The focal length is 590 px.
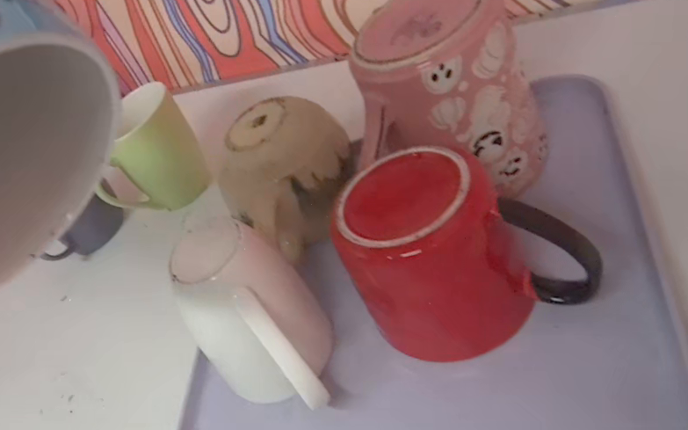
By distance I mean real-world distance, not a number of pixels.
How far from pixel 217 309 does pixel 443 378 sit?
0.426ft

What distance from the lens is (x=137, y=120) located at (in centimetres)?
56.1

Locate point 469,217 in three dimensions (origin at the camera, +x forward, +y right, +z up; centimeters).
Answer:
(33.0, 5.4, -0.2)

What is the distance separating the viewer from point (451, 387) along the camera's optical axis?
36.5 cm

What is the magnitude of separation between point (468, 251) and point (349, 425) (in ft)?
0.384

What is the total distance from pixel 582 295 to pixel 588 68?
197mm

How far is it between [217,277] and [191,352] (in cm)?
14.3

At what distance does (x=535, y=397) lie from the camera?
1.143 feet

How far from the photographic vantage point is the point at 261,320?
13.55 inches

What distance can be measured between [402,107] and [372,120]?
20mm

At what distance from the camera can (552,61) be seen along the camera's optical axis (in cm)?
52.2

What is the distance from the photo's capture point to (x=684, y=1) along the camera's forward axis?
511mm

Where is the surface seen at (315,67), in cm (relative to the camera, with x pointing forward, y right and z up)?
(72.3, -4.0, 15.9)

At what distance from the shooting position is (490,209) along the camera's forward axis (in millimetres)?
337

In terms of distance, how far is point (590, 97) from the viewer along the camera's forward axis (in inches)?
18.72

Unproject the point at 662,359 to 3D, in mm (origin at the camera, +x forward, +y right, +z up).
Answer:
(344, 135, -64)

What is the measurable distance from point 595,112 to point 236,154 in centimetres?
22.8

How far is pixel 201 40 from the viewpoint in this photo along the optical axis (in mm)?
759
